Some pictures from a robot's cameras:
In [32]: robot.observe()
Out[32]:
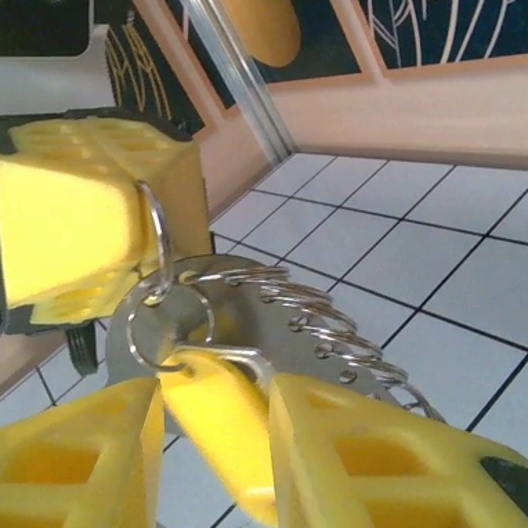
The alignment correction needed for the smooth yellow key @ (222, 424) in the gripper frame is 0.2 centimetres right and 1.8 centimetres down.
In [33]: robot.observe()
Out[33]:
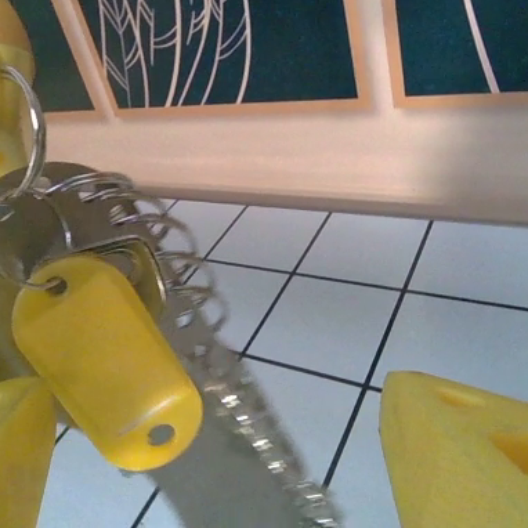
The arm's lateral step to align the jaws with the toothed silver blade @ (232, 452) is 0.4 centimetres right.
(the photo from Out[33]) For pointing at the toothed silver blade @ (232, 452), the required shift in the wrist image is down.
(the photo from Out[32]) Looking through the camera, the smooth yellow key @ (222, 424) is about 11.1 centimetres away.
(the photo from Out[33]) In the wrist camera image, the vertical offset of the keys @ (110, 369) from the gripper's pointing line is 0.5 centimetres up.
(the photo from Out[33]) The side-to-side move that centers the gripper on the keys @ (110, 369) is 1.8 centimetres left.
